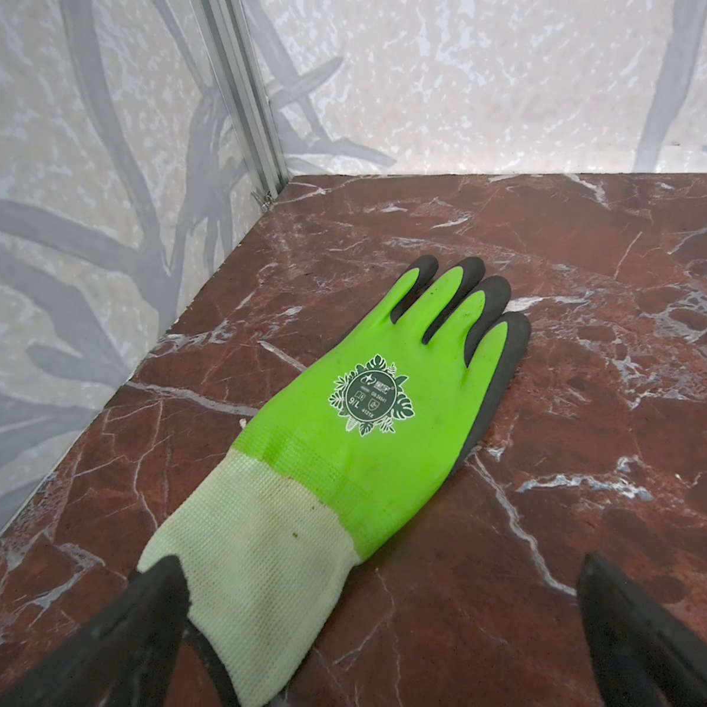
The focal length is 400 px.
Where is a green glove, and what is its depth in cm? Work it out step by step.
Location: (354, 404)
Edges: (201, 632), (481, 282)
Apparent size = sqrt((481 - 201)**2 + (632 - 282)**2) = 448 px
Physical size ~ 21.2 cm
Depth = focal length * physical size / apparent size = 400 * 21.2 / 448 = 18.9 cm
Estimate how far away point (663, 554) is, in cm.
15.7
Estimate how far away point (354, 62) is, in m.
0.380
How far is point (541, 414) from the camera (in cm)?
20.5
